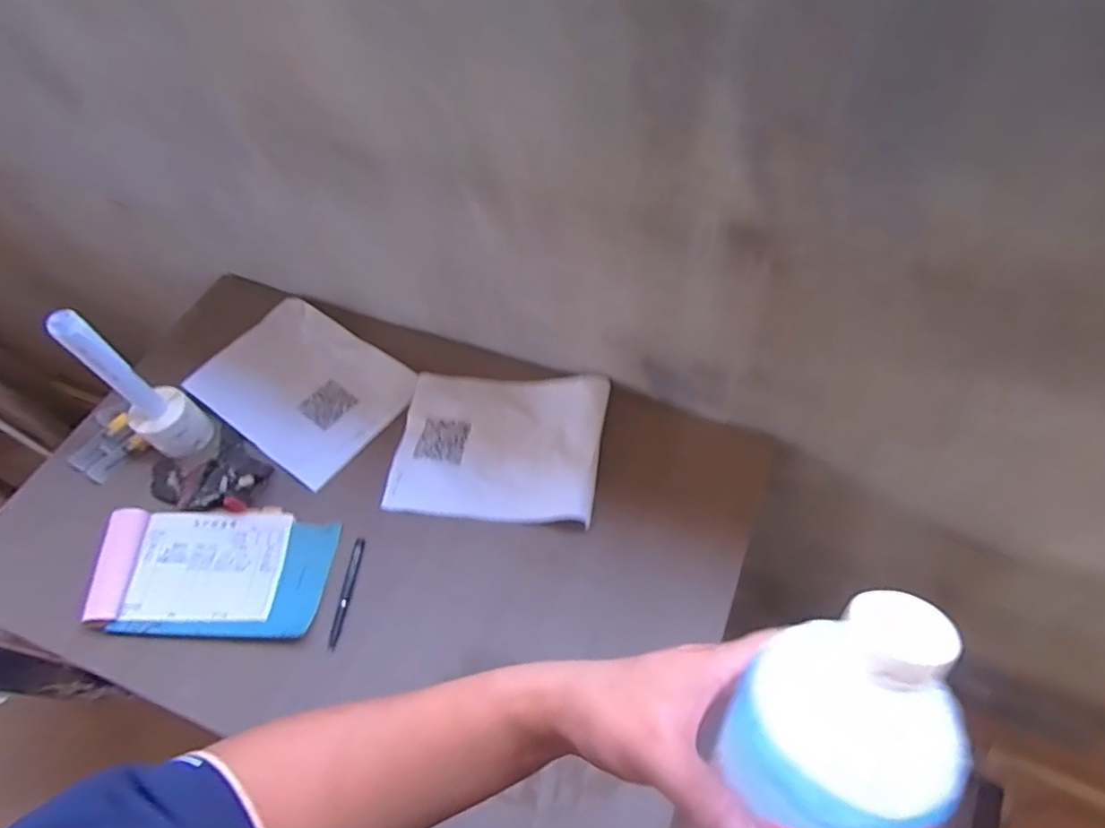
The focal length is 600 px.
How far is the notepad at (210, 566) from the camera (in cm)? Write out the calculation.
Edge pixels: (92, 571), (327, 579)
Physical span ≈ 27.2 cm
Span in the image = √((327 - 92)² + (579 - 571)²) = 235 px
Depth = focal length · physical span / span in the image = 600 · 27.2 / 235 = 69.4 cm
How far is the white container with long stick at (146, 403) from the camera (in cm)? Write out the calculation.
Edge pixels: (45, 319), (209, 450)
Physical span ≈ 24.5 cm
Span in the image = √((209 - 45)² + (450 - 319)²) = 210 px
Depth = focal length · physical span / span in the image = 600 · 24.5 / 210 = 70.0 cm
